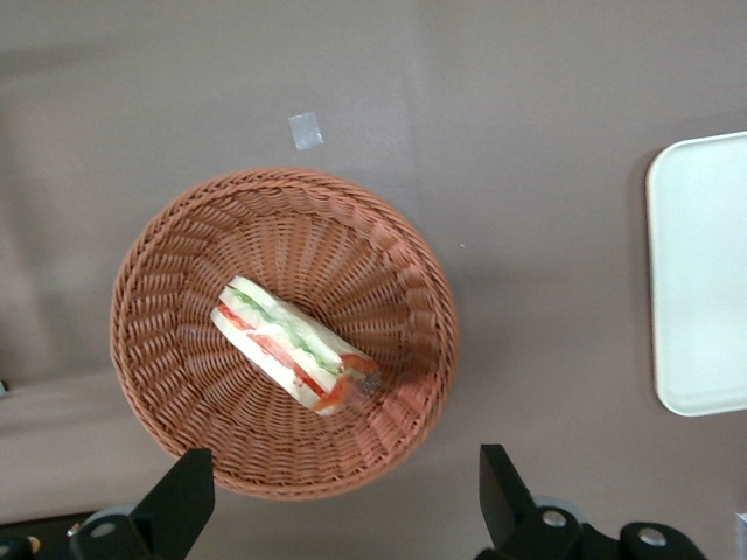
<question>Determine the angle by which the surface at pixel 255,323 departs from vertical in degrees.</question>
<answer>about 46 degrees</answer>
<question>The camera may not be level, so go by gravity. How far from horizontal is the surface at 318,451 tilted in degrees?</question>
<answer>about 60 degrees</answer>
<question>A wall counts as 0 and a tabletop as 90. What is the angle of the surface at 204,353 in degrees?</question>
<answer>about 82 degrees</answer>
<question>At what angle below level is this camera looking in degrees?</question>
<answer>about 81 degrees</answer>
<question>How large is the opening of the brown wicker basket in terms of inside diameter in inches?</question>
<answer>about 10.9 inches</answer>
